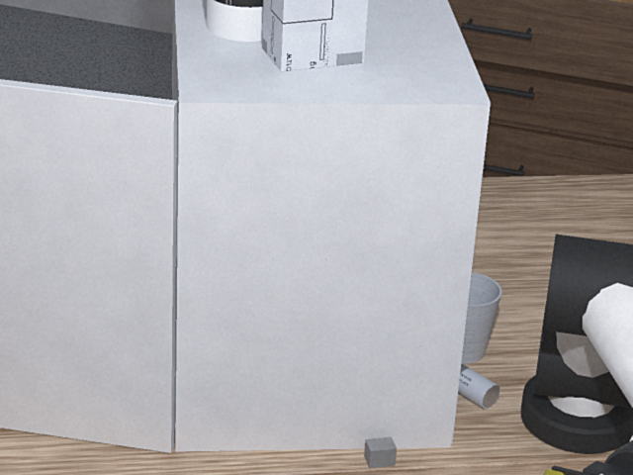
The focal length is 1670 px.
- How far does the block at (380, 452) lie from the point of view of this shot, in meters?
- Its depth is about 1.90 metres.
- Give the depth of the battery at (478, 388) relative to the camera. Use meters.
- I'd estimate 2.01 metres.
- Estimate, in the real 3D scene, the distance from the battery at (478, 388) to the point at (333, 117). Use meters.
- The distance is about 0.45 metres.
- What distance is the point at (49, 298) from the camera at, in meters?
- Depth: 1.83 metres.
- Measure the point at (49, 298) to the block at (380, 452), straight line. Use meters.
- Around 0.41 metres.
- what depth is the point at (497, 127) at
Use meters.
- Looks like 3.21 metres.
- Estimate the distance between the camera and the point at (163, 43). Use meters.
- About 4.72 metres from the camera.
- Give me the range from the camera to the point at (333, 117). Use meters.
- It's roughly 1.72 metres from the lens.
